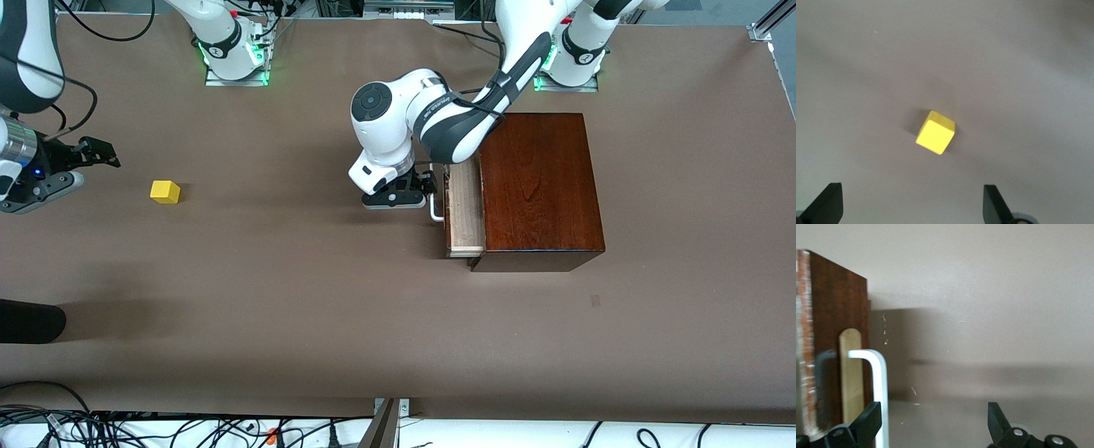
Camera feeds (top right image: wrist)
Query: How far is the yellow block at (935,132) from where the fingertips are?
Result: 24 cm
